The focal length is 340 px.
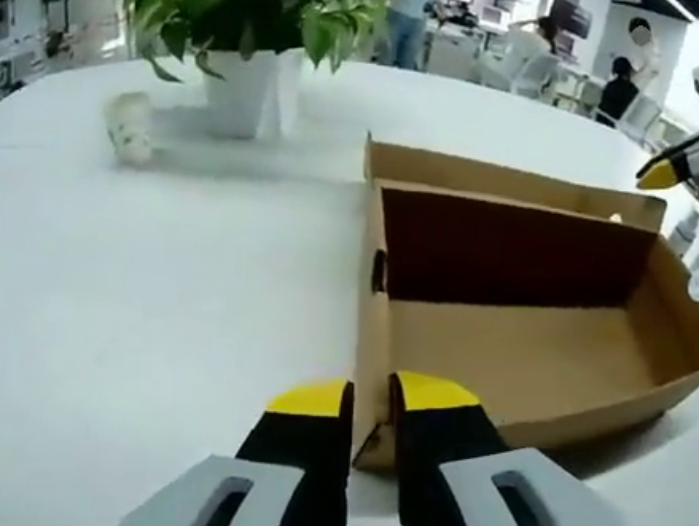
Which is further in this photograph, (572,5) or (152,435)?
(572,5)

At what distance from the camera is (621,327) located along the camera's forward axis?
0.831ft

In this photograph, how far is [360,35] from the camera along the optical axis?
16.20 inches

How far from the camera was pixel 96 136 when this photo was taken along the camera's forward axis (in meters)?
0.42

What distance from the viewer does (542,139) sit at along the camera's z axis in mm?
595

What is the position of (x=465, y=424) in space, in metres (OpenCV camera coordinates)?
(0.029, 0.042, 0.075)

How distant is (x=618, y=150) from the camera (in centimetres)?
69.2

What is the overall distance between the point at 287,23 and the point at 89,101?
58.8 centimetres

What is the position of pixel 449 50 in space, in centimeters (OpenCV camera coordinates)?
(88.9, -188.3, 248.2)

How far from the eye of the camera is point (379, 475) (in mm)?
169

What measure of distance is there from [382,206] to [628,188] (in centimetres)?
62.4

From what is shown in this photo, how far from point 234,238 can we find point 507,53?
2.81 metres

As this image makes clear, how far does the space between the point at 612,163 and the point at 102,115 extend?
1116mm

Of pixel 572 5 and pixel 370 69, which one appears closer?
pixel 370 69

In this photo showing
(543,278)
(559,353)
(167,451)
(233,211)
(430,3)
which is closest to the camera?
(167,451)

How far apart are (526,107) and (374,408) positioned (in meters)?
0.96

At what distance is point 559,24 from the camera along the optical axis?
93.41 inches

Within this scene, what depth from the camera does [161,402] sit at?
0.592ft

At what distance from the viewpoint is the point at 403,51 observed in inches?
90.77

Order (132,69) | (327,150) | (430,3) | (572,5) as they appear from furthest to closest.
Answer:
1. (572,5)
2. (430,3)
3. (132,69)
4. (327,150)

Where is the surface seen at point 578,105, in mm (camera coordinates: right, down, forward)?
(2733, -1804, 3008)

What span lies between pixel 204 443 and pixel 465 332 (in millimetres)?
199

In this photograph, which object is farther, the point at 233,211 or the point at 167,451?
the point at 233,211
